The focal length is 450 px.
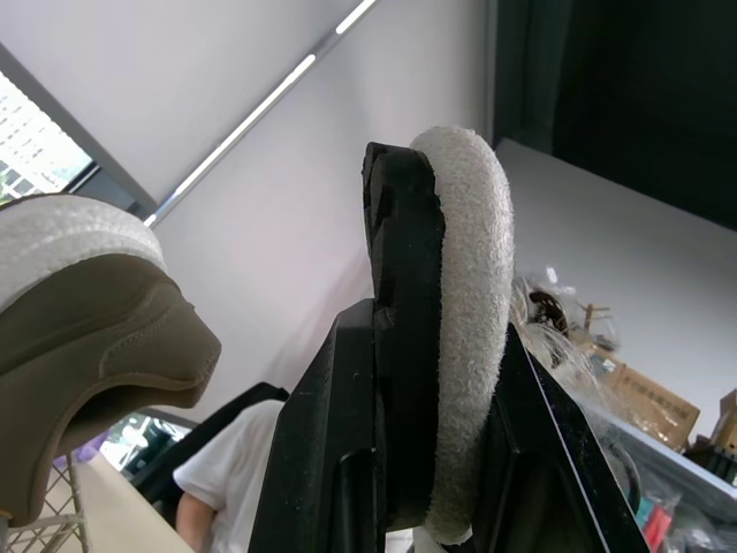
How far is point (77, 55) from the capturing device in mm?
815

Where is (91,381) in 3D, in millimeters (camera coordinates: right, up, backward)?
(-106, -39, -170)

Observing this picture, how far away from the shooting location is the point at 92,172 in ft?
3.177

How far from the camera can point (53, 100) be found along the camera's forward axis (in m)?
0.818

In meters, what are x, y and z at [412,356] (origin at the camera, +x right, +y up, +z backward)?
(0.006, -0.011, -0.064)

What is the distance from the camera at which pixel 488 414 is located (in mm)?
63

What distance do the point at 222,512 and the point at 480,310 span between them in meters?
1.048

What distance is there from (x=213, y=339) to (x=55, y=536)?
0.114m

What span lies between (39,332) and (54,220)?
0.049 meters

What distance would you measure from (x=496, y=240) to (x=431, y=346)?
18 mm

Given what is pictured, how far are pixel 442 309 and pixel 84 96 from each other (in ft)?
3.363

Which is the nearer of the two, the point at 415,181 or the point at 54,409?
the point at 415,181

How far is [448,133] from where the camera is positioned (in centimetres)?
8.0

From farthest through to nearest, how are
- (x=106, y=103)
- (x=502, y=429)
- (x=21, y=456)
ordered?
(x=106, y=103) → (x=21, y=456) → (x=502, y=429)

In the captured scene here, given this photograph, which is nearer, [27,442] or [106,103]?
[27,442]

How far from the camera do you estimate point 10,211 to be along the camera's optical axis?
0.612 ft

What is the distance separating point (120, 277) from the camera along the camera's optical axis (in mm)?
192

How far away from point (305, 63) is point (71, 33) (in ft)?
1.896

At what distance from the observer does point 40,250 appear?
182 millimetres

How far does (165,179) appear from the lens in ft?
3.461

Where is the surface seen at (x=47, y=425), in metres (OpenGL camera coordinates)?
(-0.118, -0.054, -0.163)

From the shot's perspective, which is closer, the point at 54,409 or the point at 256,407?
the point at 54,409

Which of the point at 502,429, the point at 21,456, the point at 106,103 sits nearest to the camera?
the point at 502,429
